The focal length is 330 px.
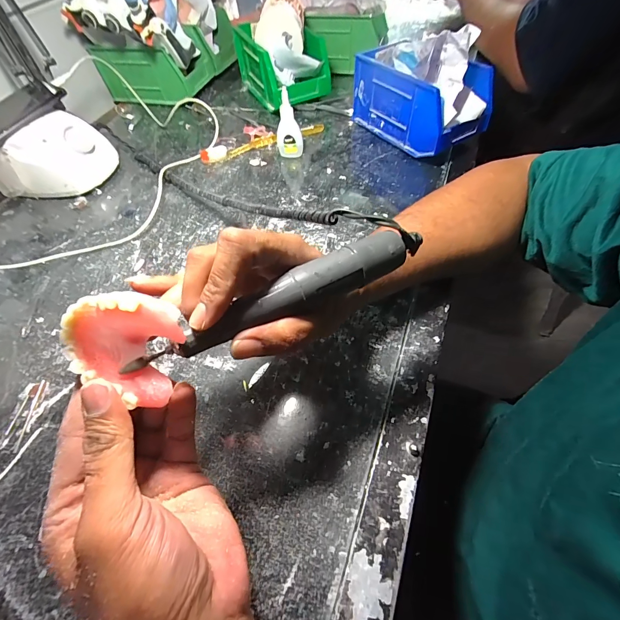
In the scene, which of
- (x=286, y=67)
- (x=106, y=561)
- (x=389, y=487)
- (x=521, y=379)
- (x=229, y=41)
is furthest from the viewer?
(x=521, y=379)

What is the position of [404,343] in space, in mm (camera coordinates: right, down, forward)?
(85, 30, 298)

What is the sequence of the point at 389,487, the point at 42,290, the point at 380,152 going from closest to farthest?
the point at 389,487, the point at 42,290, the point at 380,152

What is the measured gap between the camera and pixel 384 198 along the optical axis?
40.8 centimetres

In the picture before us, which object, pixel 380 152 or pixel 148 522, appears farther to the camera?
pixel 380 152

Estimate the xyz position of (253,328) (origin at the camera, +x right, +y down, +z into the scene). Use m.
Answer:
(-0.030, 0.010, 0.178)

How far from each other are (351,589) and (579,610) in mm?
127

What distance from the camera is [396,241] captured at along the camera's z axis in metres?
0.202

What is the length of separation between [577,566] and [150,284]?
30.8 centimetres

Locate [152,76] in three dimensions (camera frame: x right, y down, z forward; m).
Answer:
(-0.267, -0.395, 0.561)

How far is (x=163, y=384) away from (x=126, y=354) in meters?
0.025

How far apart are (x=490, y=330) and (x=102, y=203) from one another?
1.175 meters

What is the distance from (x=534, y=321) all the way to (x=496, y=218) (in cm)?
105.3

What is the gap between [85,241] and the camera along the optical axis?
1.303ft

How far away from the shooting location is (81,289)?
1.169 feet

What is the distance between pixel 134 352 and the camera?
0.567ft

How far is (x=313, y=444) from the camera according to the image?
9.93 inches

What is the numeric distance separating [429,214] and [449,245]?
33 mm

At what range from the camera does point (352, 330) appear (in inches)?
12.01

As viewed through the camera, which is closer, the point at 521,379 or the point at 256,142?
the point at 256,142

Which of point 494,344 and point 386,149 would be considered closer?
point 386,149

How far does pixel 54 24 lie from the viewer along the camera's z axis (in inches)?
19.94

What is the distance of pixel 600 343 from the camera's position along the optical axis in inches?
9.40
